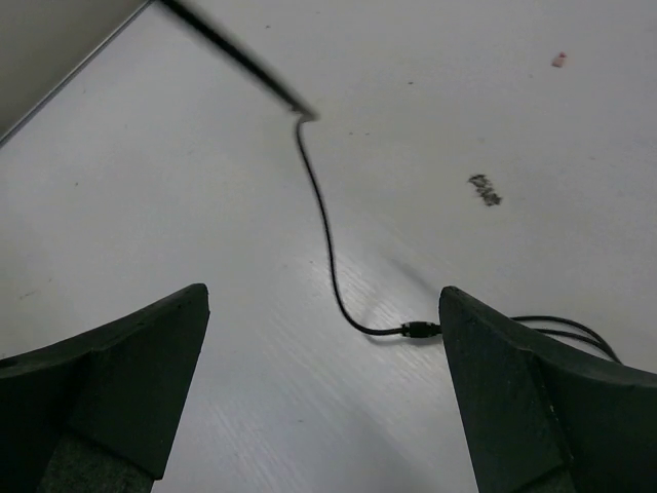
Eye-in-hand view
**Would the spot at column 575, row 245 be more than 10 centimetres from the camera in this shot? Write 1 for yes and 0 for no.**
1

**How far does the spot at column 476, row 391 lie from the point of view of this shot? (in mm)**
110 millimetres

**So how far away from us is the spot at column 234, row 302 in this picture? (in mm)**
304 millimetres

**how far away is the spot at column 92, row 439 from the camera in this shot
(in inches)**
3.2 inches

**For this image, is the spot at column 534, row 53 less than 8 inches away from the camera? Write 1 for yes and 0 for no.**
0

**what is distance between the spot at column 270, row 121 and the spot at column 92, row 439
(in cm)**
33.1 centimetres

